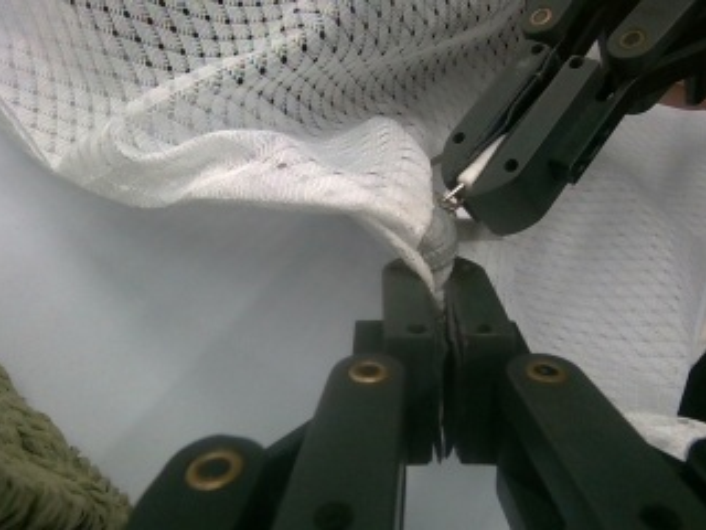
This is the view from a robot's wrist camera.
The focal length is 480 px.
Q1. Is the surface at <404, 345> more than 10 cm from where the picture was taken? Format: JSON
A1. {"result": false}

